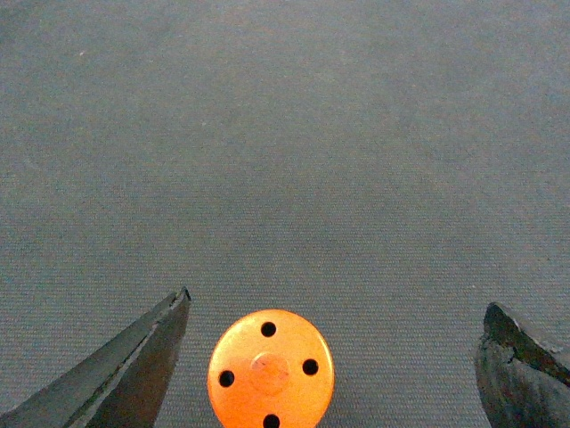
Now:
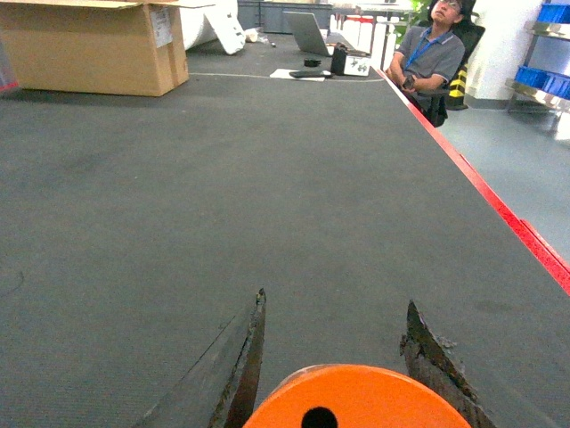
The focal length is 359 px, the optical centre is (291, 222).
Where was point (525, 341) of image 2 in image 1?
out of view
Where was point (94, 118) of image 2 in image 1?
out of view
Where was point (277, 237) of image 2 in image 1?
[351, 167]
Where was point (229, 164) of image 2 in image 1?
[244, 18]
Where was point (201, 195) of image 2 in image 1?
[207, 84]
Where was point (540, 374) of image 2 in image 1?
out of view
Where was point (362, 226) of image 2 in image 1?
[493, 133]
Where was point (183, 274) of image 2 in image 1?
[199, 260]
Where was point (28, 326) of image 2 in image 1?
out of view
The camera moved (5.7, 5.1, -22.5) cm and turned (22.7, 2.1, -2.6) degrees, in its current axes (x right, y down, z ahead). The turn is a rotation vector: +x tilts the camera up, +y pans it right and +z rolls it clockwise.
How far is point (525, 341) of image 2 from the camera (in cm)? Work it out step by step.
In image 1: out of view, so can't triangulate
Estimated depth: about 37.1 cm
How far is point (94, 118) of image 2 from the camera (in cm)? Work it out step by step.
In image 1: out of view, so can't triangulate
Estimated depth: about 92.1 cm
